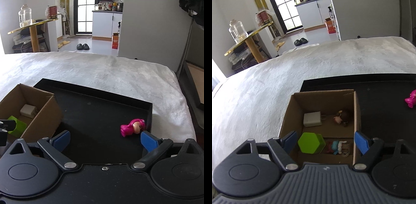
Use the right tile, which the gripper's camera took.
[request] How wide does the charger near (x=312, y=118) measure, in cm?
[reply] Somewhere near 4.6 cm.
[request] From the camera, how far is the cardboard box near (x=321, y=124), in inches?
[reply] About 11.3 in from the camera.
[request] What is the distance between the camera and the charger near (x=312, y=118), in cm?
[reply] 28.6 cm.
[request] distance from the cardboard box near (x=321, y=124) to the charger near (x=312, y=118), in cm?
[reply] Looks like 2.6 cm.
